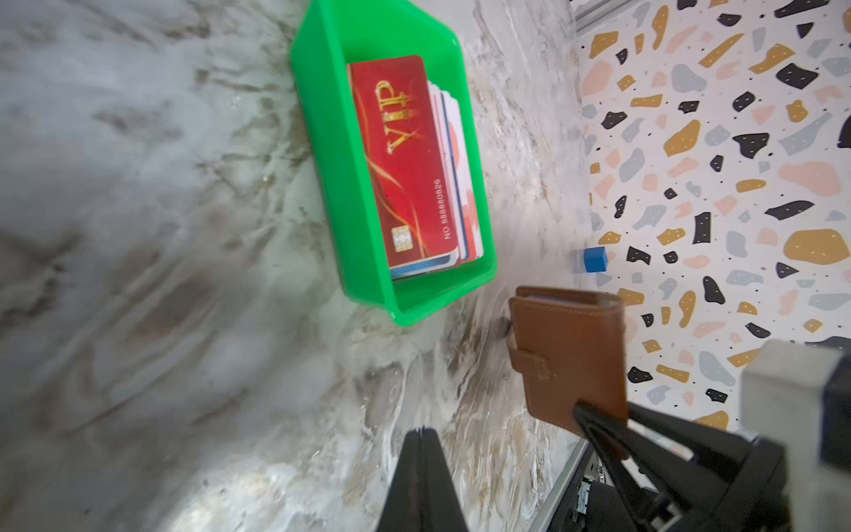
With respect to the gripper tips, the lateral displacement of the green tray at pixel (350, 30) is 2.9cm to the left.
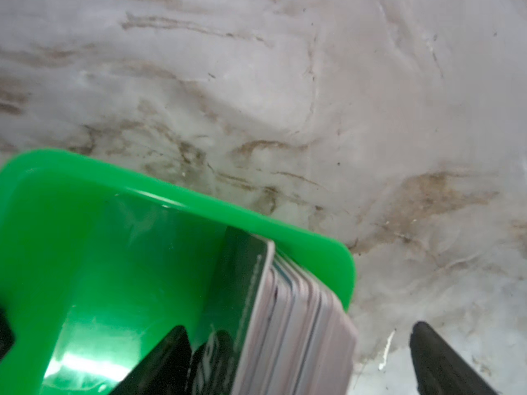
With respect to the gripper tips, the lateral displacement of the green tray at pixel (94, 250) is 7.8cm to the left.
